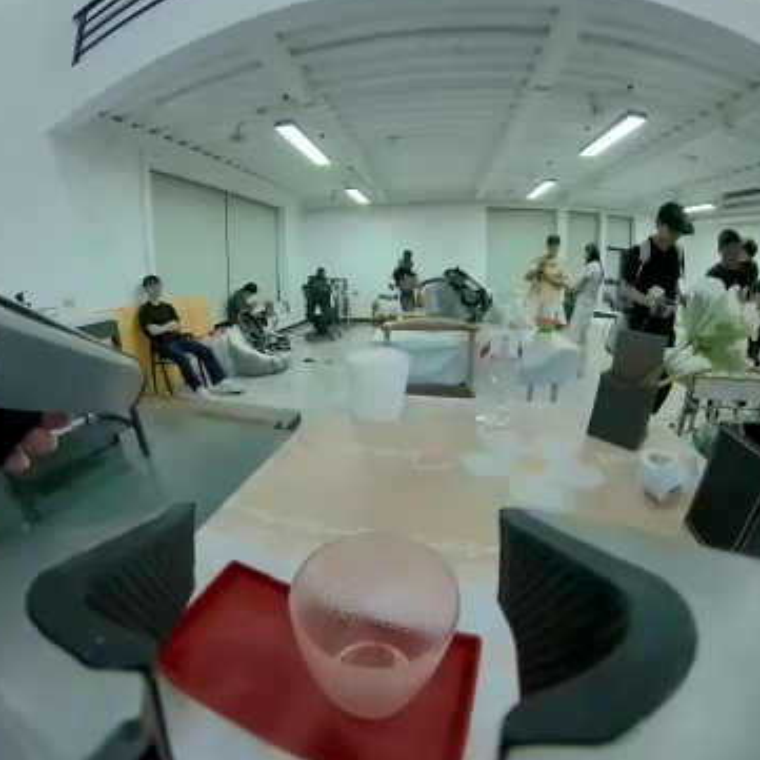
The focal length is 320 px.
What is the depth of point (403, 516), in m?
0.296
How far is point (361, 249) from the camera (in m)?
5.207
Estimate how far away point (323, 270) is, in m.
4.923
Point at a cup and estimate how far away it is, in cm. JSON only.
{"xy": [375, 373], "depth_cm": 50.0}
